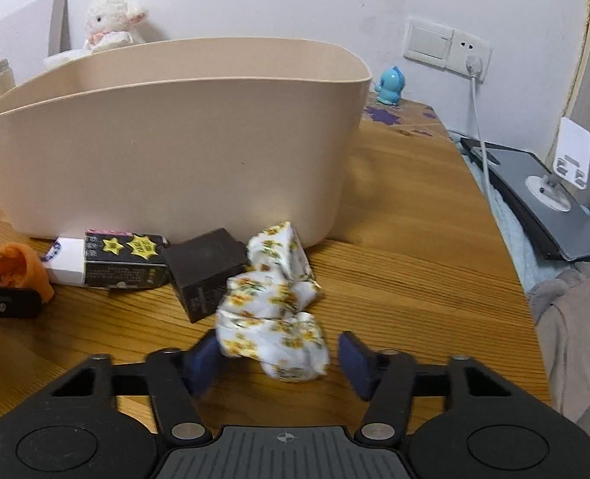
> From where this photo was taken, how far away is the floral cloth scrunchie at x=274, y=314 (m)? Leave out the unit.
0.131
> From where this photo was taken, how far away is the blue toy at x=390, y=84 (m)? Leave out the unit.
0.494
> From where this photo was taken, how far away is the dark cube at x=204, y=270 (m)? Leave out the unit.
0.158
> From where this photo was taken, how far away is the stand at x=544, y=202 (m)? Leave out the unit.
0.405
